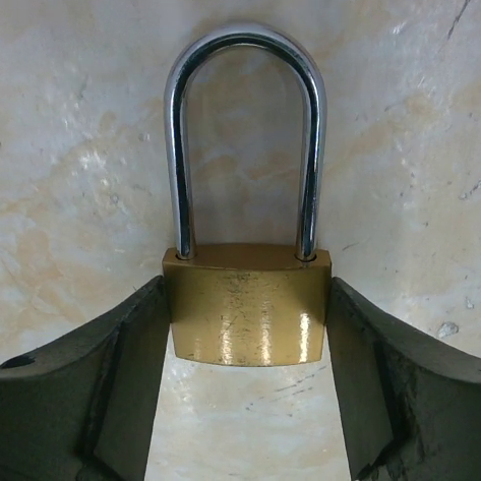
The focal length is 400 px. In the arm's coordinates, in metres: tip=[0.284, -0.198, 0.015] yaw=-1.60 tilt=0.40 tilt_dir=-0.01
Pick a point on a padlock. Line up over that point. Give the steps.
Padlock: at (248, 302)
Where the gripper would land: (248, 288)
Error right in the picture: about 0.000 m
Error up in the picture: about 0.003 m
Picture right, in the arm's axes = (cos(yaw), sin(yaw)) = (cos(-1.60), sin(-1.60)) = (-0.029, -1.000)
Picture up, in the arm's axes = (-sin(yaw), cos(yaw)) = (1.000, -0.029)
Move = error right * picture right + error up * picture up = 0.000 * (-0.029, -1.000) + 0.003 * (1.000, -0.029) = (0.003, 0.000) m
New position = tip + move = (0.284, -0.198) + (0.003, 0.000) = (0.287, -0.198) m
Length of the move = sqrt(0.003^2 + 0.000^2) = 0.003 m
Lined up already (within 0.02 m)? 0.003 < 0.02, so yes
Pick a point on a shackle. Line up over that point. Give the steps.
Shackle: at (259, 36)
Where the gripper would land: (248, 288)
Error right in the picture: about 0.004 m
Error up in the picture: about 0.085 m
Picture right, in the arm's axes = (cos(yaw), sin(yaw)) = (cos(-1.60), sin(-1.60)) = (-0.029, -1.000)
Picture up, in the arm's axes = (-sin(yaw), cos(yaw)) = (1.000, -0.029)
Move = error right * picture right + error up * picture up = 0.004 * (-0.029, -1.000) + 0.085 * (1.000, -0.029) = (0.085, -0.006) m
New position = tip + move = (0.284, -0.198) + (0.085, -0.006) = (0.369, -0.204) m
Length of the move = sqrt(0.085^2 + (-0.006)^2) = 0.085 m
Lined up already (within 0.02 m)? 0.085 >= 0.02, so no
